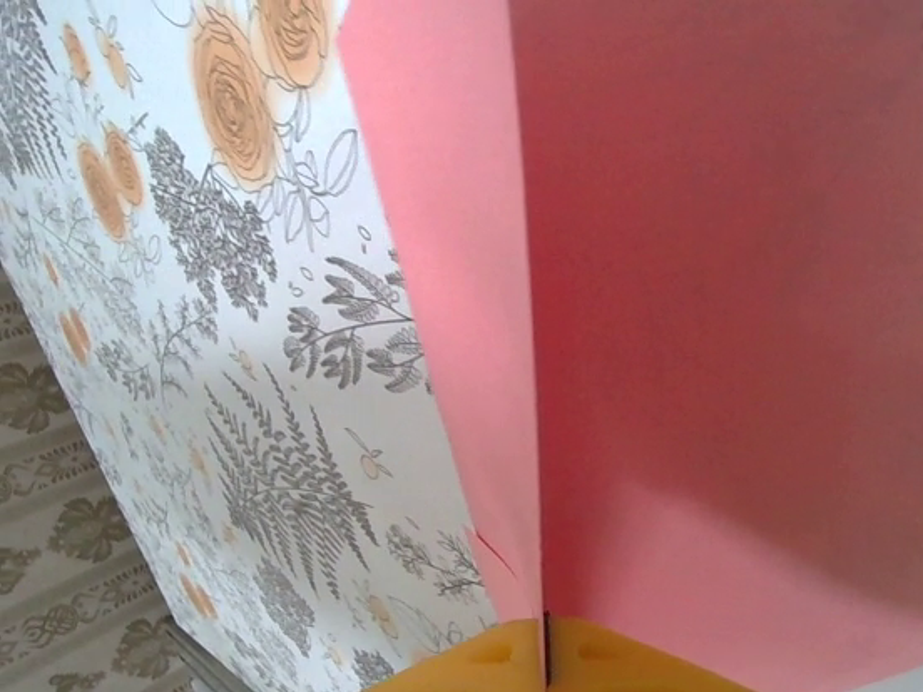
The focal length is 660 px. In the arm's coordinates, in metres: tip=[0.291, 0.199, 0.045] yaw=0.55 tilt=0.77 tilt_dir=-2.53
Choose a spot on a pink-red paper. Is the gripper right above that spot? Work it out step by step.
Pink-red paper: at (656, 204)
Where the gripper would land: (682, 532)
Offset right in the picture ≈ -0.010 m
Offset up in the picture ≈ 0.057 m
Picture right, in the arm's axes = (cos(yaw), sin(yaw)) = (cos(0.55), sin(0.55)) = (0.853, 0.523)
Picture up, in the arm's axes = (-sin(yaw), cos(yaw)) = (-0.523, 0.853)
Move = offset right × picture right + offset up × picture up = -0.010 × (0.853, 0.523) + 0.057 × (-0.523, 0.853) = (-0.038, 0.043) m
Target = tip + move = (0.291, 0.199) + (-0.038, 0.043) = (0.253, 0.242) m
Distance to move = √((-0.038)² + 0.043²) = 0.057 m
Lined up (within 0.02 m)? 0.057 ≥ 0.02, so no
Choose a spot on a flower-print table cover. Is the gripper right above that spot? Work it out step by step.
Flower-print table cover: at (199, 258)
Where the gripper would land: (682, 532)
Offset right in the picture ≈ -0.194 m
Offset up in the picture ≈ 0.017 m
Picture right, in the arm's axes = (cos(yaw), sin(yaw)) = (cos(0.55), sin(0.55)) = (0.853, 0.523)
Picture up, in the arm's axes = (-sin(yaw), cos(yaw)) = (-0.523, 0.853)
Move = offset right × picture right + offset up × picture up = -0.194 × (0.853, 0.523) + 0.017 × (-0.523, 0.853) = (-0.174, -0.087) m
Target = tip + move = (0.291, 0.199) + (-0.174, -0.087) = (0.117, 0.112) m
Distance to move = √((-0.174)² + (-0.087)²) = 0.195 m
Lined up (within 0.02 m)? 0.195 ≥ 0.02, so no
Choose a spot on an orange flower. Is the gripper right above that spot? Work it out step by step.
Orange flower: at (228, 82)
Where the gripper would land: (682, 532)
Offset right in the picture ≈ -0.140 m
Offset up in the picture ≈ 0.072 m
Picture right, in the arm's axes = (cos(yaw), sin(yaw)) = (cos(0.55), sin(0.55)) = (0.853, 0.523)
Picture up, in the arm's axes = (-sin(yaw), cos(yaw)) = (-0.523, 0.853)
Move = offset right × picture right + offset up × picture up = -0.140 × (0.853, 0.523) + 0.072 × (-0.523, 0.853) = (-0.157, -0.012) m
Target = tip + move = (0.291, 0.199) + (-0.157, -0.012) = (0.134, 0.187) m
Distance to move = √((-0.157)² + (-0.012)²) = 0.157 m
Lined up (within 0.02 m)? 0.157 ≥ 0.02, so no
